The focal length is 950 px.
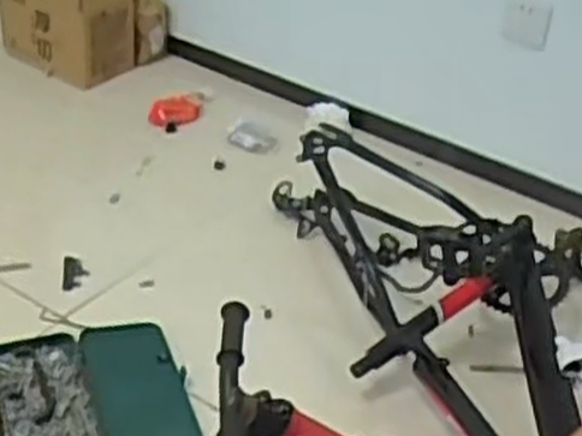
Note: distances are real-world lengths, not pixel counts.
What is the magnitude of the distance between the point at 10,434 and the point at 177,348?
253 millimetres

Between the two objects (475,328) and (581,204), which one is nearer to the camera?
(475,328)

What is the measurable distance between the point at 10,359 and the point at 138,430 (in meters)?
0.21

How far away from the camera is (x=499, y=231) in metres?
1.41

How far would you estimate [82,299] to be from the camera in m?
1.47

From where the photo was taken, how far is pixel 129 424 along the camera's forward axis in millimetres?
1265

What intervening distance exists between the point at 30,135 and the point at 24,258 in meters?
0.33

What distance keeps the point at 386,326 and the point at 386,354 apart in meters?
0.04

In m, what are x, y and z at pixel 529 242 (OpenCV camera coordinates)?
(0.355, 0.036, 1.410)

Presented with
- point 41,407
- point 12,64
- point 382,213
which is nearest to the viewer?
point 41,407

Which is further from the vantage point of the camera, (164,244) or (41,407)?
(164,244)

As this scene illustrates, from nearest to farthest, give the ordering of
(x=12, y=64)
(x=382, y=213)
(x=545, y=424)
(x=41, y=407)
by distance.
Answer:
(x=41, y=407) → (x=545, y=424) → (x=382, y=213) → (x=12, y=64)

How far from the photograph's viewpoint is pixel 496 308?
4.709ft

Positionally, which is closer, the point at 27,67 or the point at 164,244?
the point at 164,244

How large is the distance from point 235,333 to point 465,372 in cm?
40.9

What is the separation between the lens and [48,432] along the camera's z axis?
1.25 meters

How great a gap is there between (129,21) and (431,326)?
3.245ft

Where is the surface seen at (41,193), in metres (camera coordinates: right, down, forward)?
(-0.425, -0.042, 1.661)

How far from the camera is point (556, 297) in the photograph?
1495 mm

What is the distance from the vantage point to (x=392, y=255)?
1612 millimetres

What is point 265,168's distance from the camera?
178.3 centimetres

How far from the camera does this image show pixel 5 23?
80.87 inches

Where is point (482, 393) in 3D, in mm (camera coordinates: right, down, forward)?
(276, 251, 1377)
